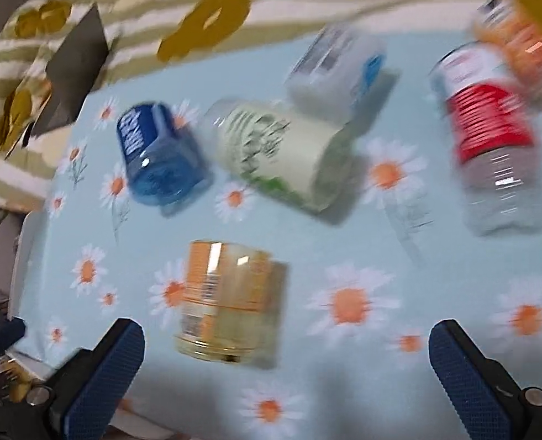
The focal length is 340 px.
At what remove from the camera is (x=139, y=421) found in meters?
0.260

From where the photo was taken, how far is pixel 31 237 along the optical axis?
0.375 metres

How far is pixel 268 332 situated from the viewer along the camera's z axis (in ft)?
0.818

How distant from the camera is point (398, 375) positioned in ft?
0.674

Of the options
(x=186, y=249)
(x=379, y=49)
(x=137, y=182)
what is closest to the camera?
(x=379, y=49)

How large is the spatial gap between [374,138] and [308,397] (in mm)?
209

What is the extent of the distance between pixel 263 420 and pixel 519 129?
0.273 m

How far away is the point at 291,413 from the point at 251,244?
0.138m

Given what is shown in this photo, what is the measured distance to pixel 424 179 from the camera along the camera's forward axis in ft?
0.783

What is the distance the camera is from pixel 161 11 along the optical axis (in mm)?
799

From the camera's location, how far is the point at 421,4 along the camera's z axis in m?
0.399

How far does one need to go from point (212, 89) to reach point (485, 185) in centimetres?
28.5

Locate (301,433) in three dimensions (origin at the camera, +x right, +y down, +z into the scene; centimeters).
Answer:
(2.1, 15.8, 21.5)

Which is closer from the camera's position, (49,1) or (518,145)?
(518,145)

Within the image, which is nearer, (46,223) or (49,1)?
(46,223)

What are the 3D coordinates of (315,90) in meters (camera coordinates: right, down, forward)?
(0.032, -0.095, 0.233)

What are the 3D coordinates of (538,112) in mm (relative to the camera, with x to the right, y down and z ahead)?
(227, -94, 213)

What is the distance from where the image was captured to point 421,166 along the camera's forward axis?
242 millimetres

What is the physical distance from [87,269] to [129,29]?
825mm

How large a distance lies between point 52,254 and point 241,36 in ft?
1.665

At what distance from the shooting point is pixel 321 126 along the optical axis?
217 mm

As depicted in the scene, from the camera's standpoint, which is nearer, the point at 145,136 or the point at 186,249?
the point at 145,136

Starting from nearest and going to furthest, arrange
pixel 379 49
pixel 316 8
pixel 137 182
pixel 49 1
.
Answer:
pixel 379 49, pixel 137 182, pixel 316 8, pixel 49 1
